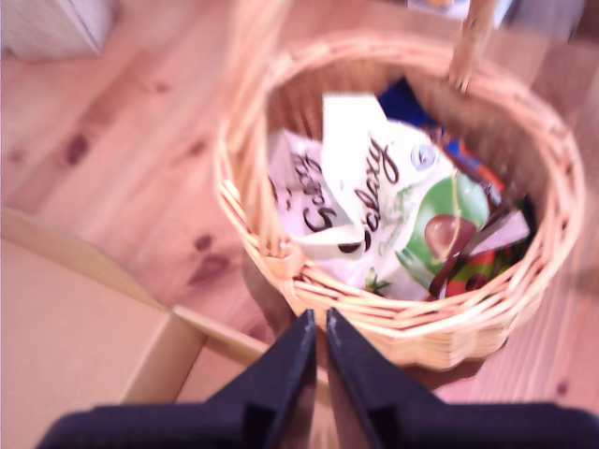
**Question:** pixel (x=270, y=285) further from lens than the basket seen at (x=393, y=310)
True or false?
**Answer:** true

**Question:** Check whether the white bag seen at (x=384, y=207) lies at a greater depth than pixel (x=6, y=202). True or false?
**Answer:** false

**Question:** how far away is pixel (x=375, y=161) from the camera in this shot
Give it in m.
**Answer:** Relative to the camera, pixel (x=375, y=161) sits at a depth of 0.238 m.

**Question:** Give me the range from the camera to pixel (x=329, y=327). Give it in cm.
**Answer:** The distance from the camera to pixel (x=329, y=327) is 11.5 cm.

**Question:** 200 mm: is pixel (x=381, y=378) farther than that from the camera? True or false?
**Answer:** false

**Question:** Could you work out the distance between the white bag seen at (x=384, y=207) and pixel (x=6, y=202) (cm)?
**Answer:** Between the white bag seen at (x=384, y=207) and pixel (x=6, y=202), the distance is 40.1 cm.

